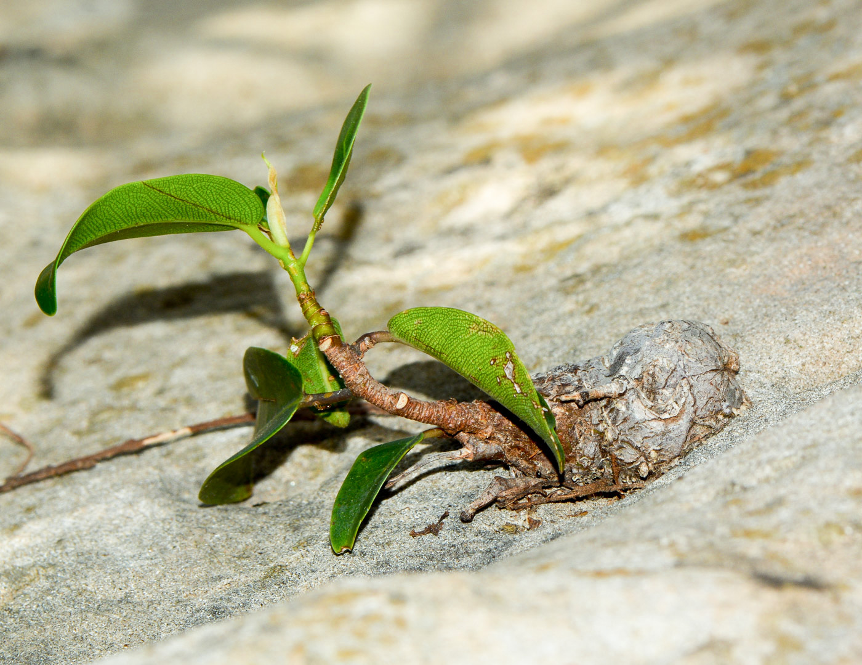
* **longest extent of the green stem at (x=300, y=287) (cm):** 3
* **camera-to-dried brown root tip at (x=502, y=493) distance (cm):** 24
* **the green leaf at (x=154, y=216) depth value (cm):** 23
